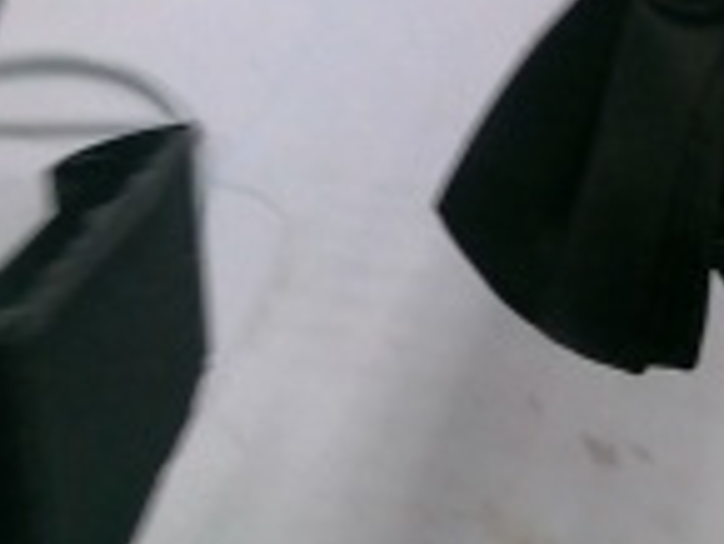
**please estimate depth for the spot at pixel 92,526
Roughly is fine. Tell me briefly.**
83 mm.

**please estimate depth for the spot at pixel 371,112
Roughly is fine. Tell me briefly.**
357 mm.

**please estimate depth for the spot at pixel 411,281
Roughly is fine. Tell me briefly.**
308 mm.

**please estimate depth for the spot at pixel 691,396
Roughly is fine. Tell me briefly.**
273 mm.

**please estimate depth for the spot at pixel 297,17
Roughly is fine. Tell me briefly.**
395 mm.

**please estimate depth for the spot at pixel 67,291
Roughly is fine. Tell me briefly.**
78 mm.

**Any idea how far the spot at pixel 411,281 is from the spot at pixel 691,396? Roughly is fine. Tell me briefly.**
About 82 mm.

